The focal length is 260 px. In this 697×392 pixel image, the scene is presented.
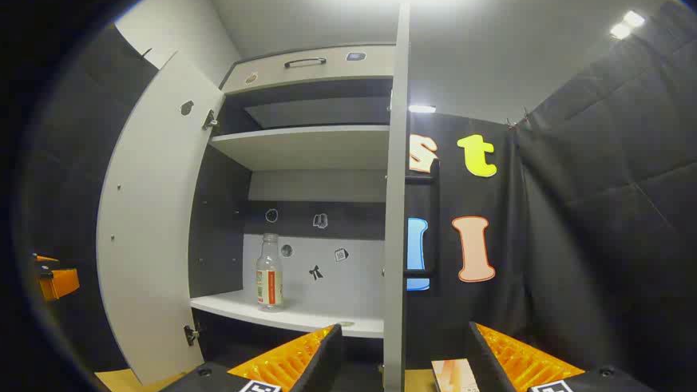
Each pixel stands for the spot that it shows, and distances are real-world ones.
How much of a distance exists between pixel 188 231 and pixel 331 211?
438mm

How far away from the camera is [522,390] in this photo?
0.050m

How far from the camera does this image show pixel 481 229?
934mm

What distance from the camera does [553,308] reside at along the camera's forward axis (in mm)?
626

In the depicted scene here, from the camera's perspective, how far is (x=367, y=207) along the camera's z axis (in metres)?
0.776

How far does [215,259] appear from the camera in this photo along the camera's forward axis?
0.656 m

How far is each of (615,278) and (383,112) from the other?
3.111 feet

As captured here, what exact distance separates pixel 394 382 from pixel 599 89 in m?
1.135

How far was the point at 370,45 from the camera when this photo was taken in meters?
0.608

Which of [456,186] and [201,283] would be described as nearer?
[201,283]

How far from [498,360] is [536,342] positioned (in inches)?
41.35

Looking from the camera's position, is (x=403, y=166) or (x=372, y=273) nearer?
(x=403, y=166)

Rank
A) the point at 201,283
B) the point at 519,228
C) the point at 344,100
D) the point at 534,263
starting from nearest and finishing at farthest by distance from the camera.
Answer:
1. the point at 201,283
2. the point at 344,100
3. the point at 534,263
4. the point at 519,228

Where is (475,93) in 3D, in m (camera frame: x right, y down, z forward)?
(0.848, -0.859, 1.509)

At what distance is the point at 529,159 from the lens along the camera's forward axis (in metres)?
0.973

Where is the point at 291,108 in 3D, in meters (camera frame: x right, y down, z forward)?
(-0.189, -0.308, 0.745)

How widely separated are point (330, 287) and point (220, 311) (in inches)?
14.40

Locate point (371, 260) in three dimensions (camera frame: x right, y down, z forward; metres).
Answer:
(0.065, 0.219, 0.734)

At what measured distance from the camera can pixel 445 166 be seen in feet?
3.476

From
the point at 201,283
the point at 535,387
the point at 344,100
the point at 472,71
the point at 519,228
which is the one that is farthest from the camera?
the point at 472,71

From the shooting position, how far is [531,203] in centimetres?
91.8

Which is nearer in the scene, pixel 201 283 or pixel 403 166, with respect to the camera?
pixel 403 166

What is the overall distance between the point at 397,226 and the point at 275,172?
28.59 inches
